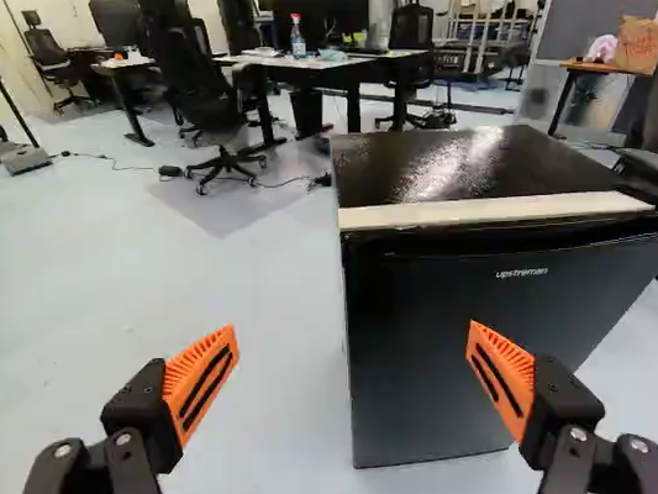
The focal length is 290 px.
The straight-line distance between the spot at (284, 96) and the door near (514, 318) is 516 cm.
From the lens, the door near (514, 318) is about 42 cm away.
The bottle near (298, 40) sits 188 cm from the camera.
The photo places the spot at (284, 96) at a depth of 486 cm.
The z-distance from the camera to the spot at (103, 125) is 436 cm.
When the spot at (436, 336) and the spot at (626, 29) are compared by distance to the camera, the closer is the spot at (436, 336).
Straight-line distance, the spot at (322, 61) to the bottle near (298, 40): 29 cm.
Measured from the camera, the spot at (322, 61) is 174 cm away.
